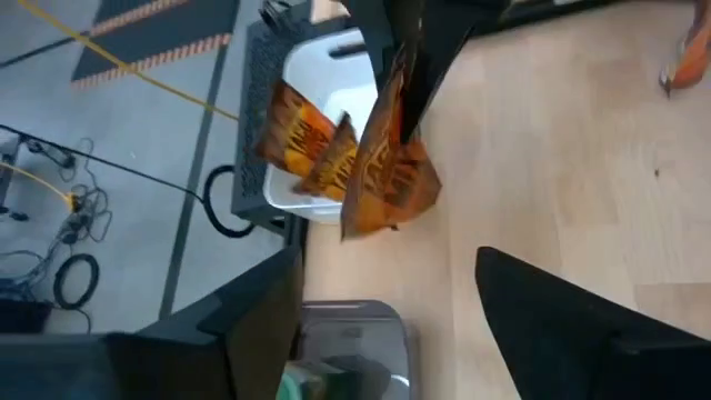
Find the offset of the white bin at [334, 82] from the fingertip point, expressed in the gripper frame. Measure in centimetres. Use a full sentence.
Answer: The move that takes the tool tip to the white bin, in its own frame, is 4.0 cm to the left, 4.4 cm up and 36.7 cm forward.
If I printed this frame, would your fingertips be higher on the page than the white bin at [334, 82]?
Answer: No.
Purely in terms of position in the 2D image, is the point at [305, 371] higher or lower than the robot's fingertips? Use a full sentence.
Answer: In the 2D image, the point at [305, 371] appears lower than the robot's fingertips.
